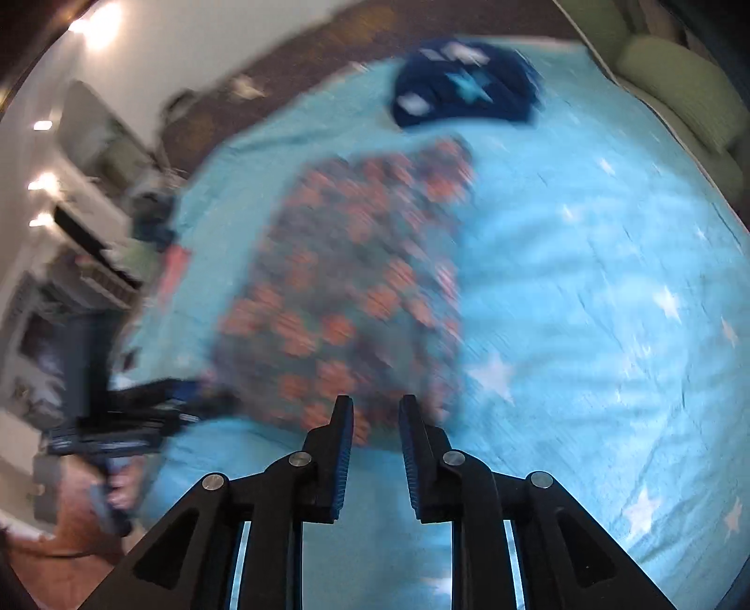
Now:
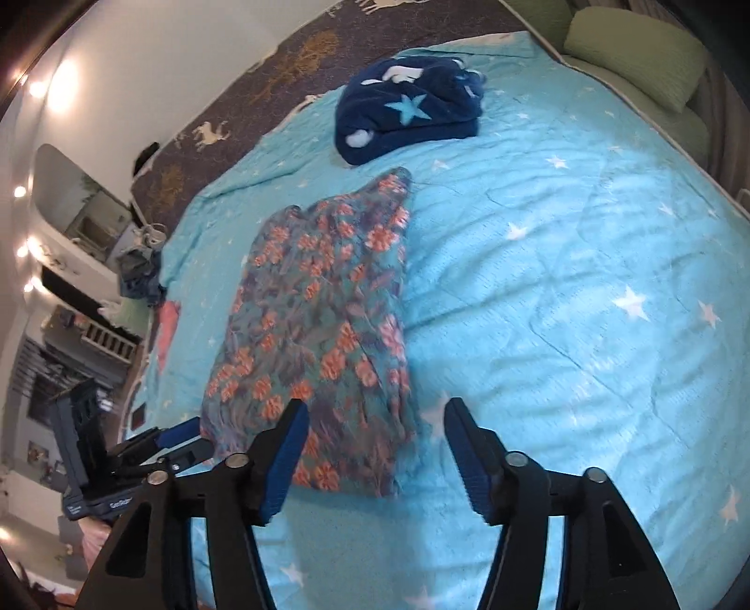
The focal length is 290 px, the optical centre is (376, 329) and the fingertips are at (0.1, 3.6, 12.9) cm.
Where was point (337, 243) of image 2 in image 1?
[391, 190]
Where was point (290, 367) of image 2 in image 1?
[326, 304]
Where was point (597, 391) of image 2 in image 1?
[638, 374]
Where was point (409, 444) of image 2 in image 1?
[457, 398]
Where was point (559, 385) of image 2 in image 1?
[606, 361]
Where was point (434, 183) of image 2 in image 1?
[492, 160]
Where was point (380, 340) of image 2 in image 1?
[439, 284]
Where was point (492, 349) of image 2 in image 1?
[546, 315]
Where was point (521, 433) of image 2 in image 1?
[570, 402]
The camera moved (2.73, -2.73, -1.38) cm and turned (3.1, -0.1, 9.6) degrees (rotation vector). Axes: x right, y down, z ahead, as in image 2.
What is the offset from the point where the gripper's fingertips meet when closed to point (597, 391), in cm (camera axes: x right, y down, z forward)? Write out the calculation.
Same point in image 1: (638, 374)
Lens distortion: too large to triangulate
Depth by eye ≈ 12.2 cm
Right of the camera ≈ 12.1 cm
Down from the camera ≈ 3.4 cm
From the fingertips = (right, down, depth) - fingertips = (12.1, 3.4, 12.2) - (0.1, 3.6, 12.9) = (12.0, -0.2, -0.7) cm
Between the fingers? no
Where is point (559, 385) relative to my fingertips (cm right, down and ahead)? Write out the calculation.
Same point in image 1: (606, 361)
Lens distortion: too large to triangulate
Depth by eye ≈ 13.4 cm
Right of the camera ≈ 10.1 cm
Down from the camera ≈ 3.1 cm
From the fingertips = (right, down, depth) - fingertips = (10.1, 3.1, 13.4) - (0.1, 3.6, 12.9) = (10.0, -0.5, 0.5) cm
Between the fingers? no
